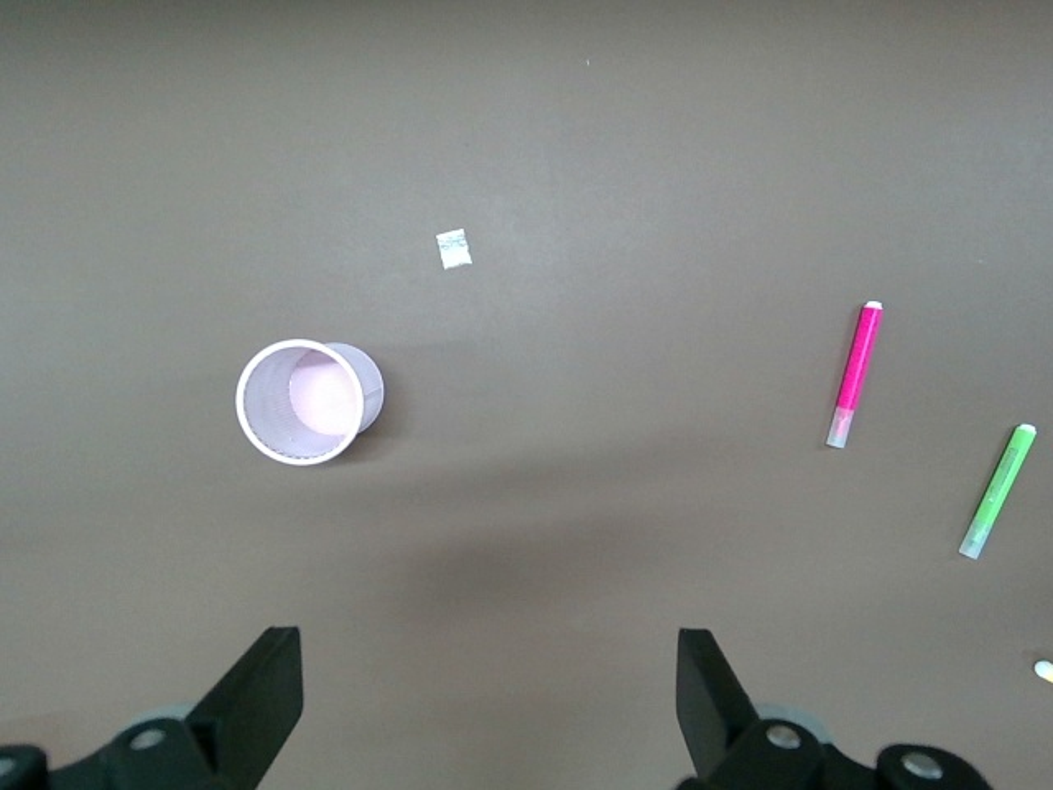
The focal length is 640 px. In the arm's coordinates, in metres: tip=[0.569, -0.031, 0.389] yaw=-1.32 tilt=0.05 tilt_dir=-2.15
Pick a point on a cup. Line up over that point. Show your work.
Cup: pixel (308, 395)
Where the gripper would land: (505, 417)
Gap right in the image: about -0.165 m
Gap up in the image: about 0.025 m
Image right, in the arm's axes = (cos(yaw), sin(yaw)) = (cos(-1.32), sin(-1.32)) = (0.248, -0.969)
Image up, in the arm's axes = (-sin(yaw), cos(yaw)) = (0.969, 0.248)
Move = gap right * image right + gap up * image up = -0.165 * (0.248, -0.969) + 0.025 * (0.969, 0.248) = (-0.017, 0.166) m
Target = tip + move = (0.569, -0.031) + (-0.017, 0.166) = (0.552, 0.135) m
Length of the move = sqrt((-0.017)^2 + 0.166^2) = 0.167 m
Lined up already (within 0.02 m)? 0.167 >= 0.02, so no
